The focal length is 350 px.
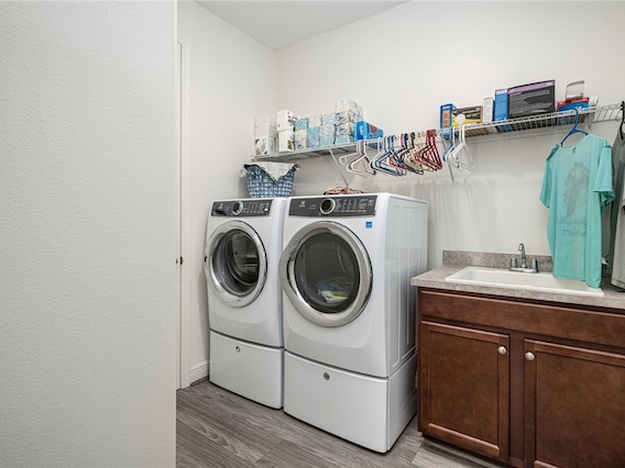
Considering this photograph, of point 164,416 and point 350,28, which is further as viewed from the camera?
point 350,28

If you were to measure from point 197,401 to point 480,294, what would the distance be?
1872mm

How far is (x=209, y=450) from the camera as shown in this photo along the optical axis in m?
1.81

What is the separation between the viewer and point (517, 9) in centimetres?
208

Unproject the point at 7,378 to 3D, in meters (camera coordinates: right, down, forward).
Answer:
(-0.53, 0.25, 0.62)

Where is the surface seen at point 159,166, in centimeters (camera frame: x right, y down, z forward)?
(-37, -16, 85)

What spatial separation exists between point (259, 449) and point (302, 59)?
2.95 m

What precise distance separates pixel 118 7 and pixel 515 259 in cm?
216

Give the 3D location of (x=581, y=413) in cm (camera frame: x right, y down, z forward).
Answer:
(109, 73, 137)

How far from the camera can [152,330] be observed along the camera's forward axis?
835 mm

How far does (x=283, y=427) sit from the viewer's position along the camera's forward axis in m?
1.99

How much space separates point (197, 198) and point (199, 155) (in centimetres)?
32

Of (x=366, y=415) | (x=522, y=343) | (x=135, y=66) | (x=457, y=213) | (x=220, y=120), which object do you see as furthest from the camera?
(x=220, y=120)

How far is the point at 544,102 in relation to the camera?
5.86 ft

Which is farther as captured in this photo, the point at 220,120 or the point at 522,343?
the point at 220,120

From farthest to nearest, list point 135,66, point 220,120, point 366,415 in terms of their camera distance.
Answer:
1. point 220,120
2. point 366,415
3. point 135,66

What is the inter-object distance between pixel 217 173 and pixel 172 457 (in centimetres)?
213

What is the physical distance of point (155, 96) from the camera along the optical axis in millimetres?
841

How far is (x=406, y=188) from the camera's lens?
2.49m

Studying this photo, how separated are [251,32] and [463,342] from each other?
2.84 m

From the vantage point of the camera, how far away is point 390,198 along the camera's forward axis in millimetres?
1770

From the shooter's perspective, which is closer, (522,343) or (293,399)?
(522,343)

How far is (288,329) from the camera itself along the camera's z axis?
2051 millimetres
